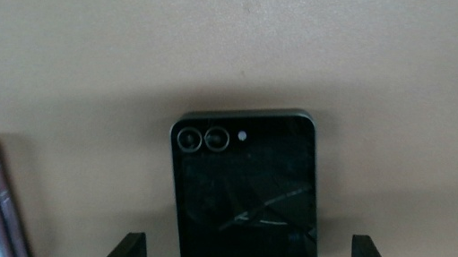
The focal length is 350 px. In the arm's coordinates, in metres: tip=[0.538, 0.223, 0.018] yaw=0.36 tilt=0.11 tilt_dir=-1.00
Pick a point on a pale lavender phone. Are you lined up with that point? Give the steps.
Pale lavender phone: pixel (4, 221)
Spot straight below the gripper: (250, 227)
Offset right in the image ~ -0.126 m
Offset up in the image ~ 0.007 m
Image right, in the arm's axes = (cos(yaw), sin(yaw)) = (cos(0.36), sin(0.36)) = (0.936, 0.352)
Image up, in the arm's axes = (-sin(yaw), cos(yaw)) = (-0.352, 0.936)
Move = offset right * image right + offset up * image up = -0.126 * (0.936, 0.352) + 0.007 * (-0.352, 0.936) = (-0.120, -0.038) m
New position = tip + move = (0.538, 0.223) + (-0.120, -0.038) = (0.418, 0.185) m
Distance to move = sqrt((-0.120)**2 + (-0.038)**2) = 0.126 m
Lined up (within 0.02 m)? 0.126 >= 0.02, so no
